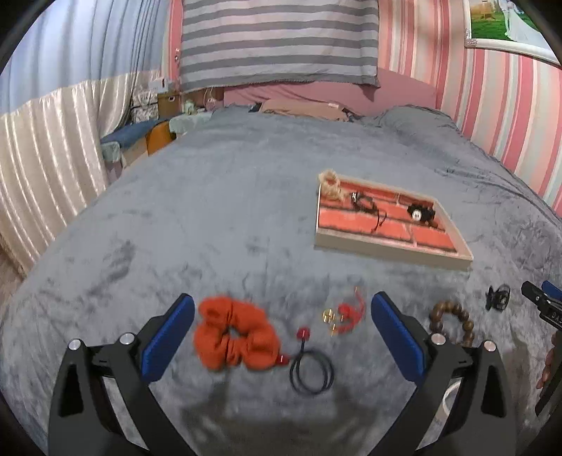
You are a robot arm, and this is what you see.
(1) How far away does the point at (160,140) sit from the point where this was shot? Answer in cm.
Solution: I'd estimate 152.8cm.
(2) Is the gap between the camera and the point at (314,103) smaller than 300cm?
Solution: Yes.
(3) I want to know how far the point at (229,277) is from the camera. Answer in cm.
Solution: Depth: 29.0cm.
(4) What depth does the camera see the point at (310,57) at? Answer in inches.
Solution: Roughly 52.9in.
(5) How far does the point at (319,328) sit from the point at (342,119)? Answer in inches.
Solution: 60.8in
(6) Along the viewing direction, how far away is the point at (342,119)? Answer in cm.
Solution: Roughly 140.0cm from the viewpoint.
